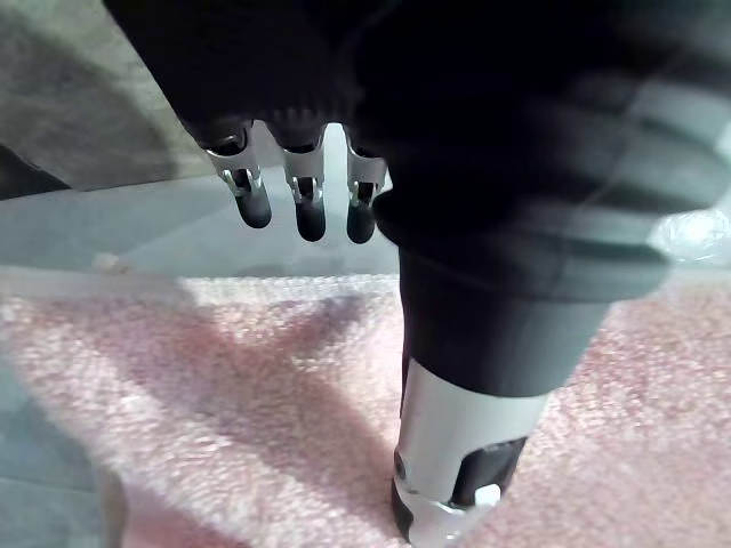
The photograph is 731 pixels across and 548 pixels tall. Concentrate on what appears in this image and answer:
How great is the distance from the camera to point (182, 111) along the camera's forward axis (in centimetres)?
7.7

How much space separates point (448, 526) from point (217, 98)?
0.105 meters

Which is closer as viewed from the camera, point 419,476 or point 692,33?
point 692,33

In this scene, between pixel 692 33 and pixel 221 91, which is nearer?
pixel 692 33

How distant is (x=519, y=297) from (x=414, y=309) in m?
0.020

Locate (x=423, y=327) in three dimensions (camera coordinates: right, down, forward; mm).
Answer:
(9, 8, 65)

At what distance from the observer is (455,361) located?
63 mm

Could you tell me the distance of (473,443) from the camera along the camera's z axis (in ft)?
0.204

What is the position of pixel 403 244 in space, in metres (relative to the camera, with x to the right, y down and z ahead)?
(0.005, -0.007, 0.059)

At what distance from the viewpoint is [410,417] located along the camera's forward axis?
0.233 feet

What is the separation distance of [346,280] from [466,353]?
0.066 m

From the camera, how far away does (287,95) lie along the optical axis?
0.064 meters

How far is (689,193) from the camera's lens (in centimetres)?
4.7

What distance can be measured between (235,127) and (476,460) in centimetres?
9.6

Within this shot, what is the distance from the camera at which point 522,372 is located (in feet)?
0.198

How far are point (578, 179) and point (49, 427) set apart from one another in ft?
0.492

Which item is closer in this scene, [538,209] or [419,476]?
[538,209]

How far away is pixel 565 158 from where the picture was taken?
0.141 feet

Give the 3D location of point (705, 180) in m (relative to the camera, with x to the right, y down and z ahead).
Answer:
(0.044, -0.014, 0.045)

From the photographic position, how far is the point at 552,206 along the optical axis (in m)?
0.046
